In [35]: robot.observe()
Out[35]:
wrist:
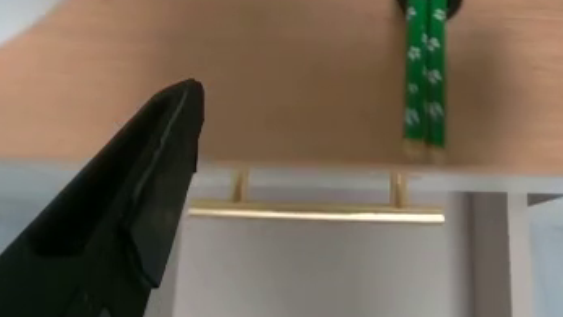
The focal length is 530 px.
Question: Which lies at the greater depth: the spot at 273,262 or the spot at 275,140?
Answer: the spot at 273,262

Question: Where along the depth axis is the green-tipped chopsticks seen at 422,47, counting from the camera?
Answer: approx. 216 millimeters

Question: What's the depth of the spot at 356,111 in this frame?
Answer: approx. 220 millimeters

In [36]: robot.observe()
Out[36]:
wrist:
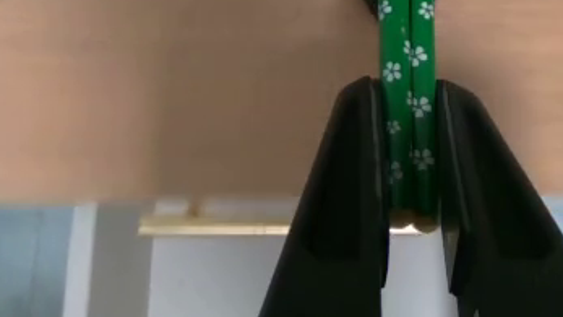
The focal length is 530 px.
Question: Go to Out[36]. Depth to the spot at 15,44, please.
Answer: approx. 198 millimeters

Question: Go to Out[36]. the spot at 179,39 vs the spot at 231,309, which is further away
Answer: the spot at 231,309

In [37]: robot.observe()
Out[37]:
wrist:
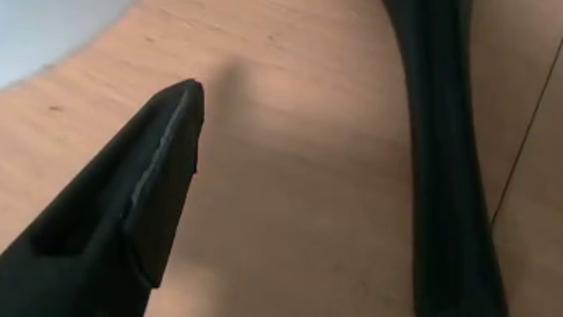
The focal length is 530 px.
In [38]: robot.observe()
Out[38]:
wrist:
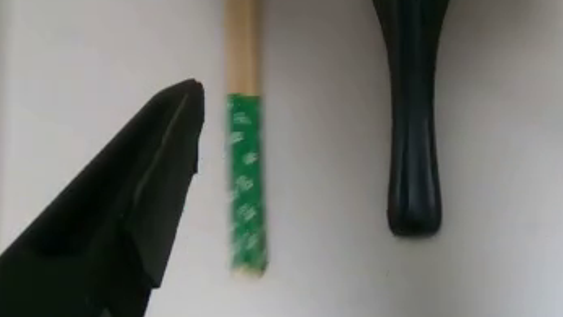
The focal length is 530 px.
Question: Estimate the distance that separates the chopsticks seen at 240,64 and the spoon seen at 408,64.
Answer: approx. 74 millimeters

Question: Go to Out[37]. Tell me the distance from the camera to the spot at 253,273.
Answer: approx. 160 millimeters

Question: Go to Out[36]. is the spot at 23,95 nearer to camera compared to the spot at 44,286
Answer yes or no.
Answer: yes

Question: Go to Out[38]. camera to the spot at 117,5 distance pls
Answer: approx. 245 millimeters

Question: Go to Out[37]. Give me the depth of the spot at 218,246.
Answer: approx. 163 millimeters

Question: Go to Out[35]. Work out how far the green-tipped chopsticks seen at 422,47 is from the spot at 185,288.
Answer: approx. 461 millimeters

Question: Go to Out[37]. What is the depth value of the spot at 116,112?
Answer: approx. 175 millimeters

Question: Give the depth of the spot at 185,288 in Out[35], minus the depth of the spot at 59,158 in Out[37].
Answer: 432 millimeters

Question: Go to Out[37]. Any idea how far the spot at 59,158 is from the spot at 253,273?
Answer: approx. 70 millimeters

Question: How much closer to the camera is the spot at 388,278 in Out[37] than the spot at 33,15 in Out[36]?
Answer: 46 millimeters

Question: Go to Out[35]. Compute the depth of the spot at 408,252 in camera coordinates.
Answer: approx. 596 millimeters

